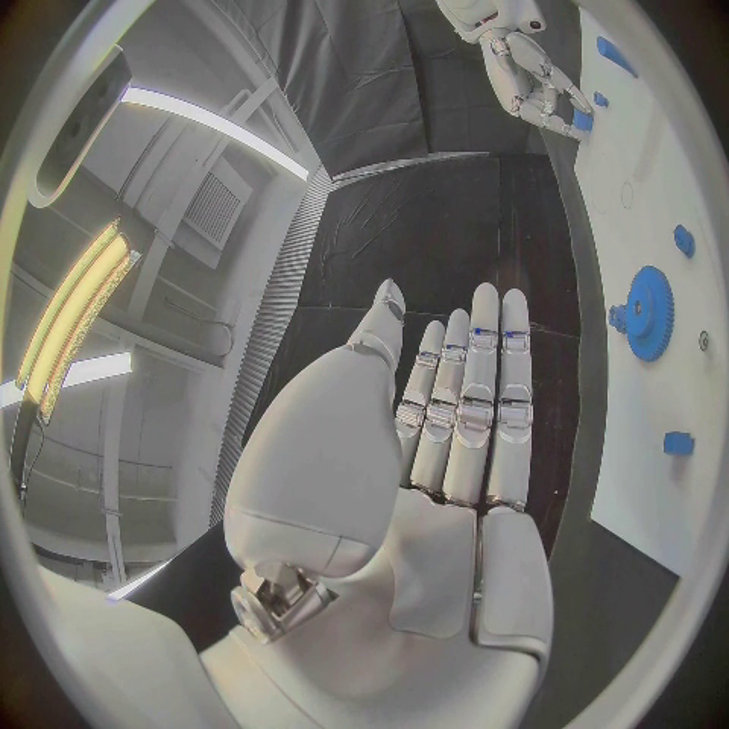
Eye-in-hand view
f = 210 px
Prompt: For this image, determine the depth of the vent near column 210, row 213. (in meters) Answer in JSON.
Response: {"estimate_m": 1.49}

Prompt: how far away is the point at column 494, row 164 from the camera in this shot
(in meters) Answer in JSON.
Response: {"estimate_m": 0.77}

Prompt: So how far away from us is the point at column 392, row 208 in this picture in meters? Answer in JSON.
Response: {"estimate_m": 0.99}

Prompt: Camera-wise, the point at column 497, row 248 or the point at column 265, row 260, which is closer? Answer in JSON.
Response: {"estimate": "point at column 497, row 248"}

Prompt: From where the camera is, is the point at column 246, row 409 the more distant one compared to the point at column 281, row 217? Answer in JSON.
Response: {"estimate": false}

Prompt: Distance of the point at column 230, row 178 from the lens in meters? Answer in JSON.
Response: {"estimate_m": 1.56}

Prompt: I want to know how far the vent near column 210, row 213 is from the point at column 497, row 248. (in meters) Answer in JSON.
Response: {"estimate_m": 2.40}

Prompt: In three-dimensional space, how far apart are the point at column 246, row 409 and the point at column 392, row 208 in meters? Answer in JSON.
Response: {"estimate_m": 1.28}

